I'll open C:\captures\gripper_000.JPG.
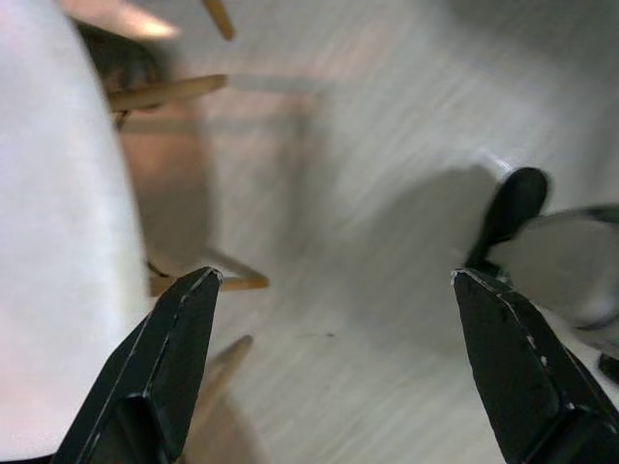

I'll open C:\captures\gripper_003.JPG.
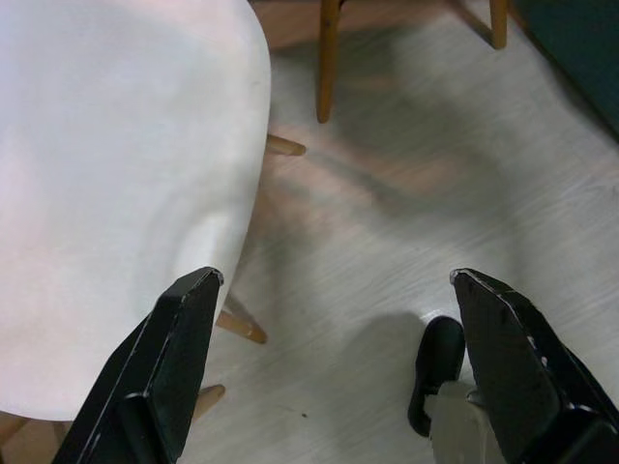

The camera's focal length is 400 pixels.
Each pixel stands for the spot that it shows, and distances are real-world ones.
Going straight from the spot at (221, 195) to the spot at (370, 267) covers 0.37 m.
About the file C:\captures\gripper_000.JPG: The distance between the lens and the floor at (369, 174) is 0.63 m.
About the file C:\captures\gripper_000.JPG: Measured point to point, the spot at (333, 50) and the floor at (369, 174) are 0.20 m apart.
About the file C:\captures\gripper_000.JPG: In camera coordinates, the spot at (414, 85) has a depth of 0.58 m.
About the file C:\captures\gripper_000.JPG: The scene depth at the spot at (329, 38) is 0.61 m.
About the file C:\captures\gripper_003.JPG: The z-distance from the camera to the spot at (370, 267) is 0.65 m.
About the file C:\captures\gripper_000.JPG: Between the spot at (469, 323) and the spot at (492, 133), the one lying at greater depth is the spot at (492, 133).
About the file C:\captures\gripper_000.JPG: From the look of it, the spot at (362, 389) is 0.67 m from the camera.
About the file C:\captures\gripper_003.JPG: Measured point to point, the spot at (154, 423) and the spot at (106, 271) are 0.30 m apart.
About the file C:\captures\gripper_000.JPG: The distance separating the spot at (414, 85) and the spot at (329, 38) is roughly 0.15 m.
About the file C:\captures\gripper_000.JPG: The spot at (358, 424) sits 0.68 m from the camera.
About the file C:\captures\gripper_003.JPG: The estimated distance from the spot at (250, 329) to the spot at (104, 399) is 0.62 m.
